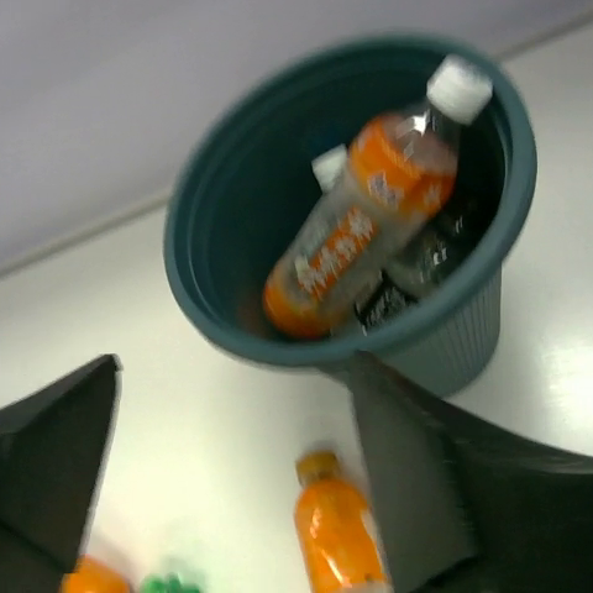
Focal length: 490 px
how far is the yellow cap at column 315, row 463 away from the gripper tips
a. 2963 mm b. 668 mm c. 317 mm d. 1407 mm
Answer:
c
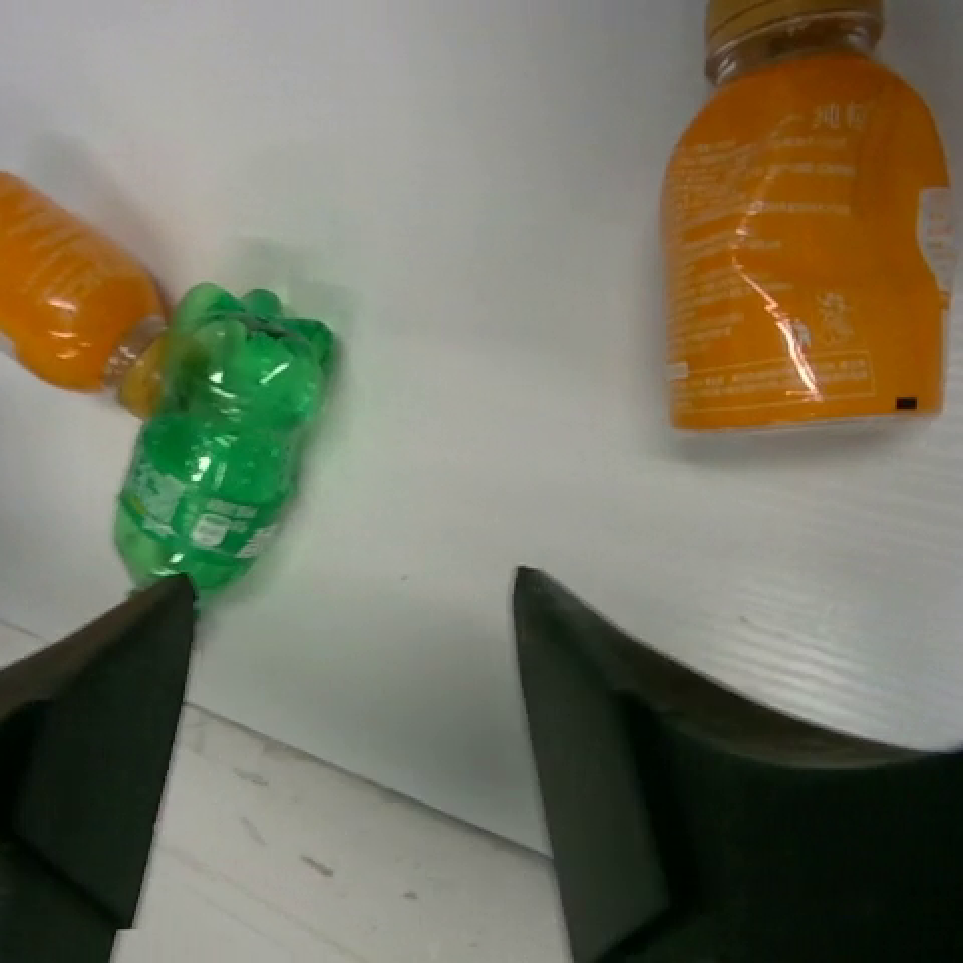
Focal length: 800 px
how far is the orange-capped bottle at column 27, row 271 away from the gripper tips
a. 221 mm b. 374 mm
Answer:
a
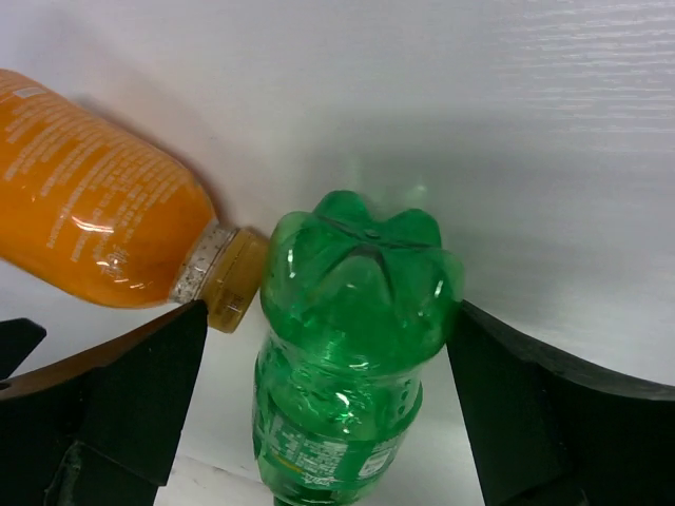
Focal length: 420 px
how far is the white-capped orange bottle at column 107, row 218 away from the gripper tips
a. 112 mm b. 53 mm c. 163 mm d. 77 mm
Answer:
d
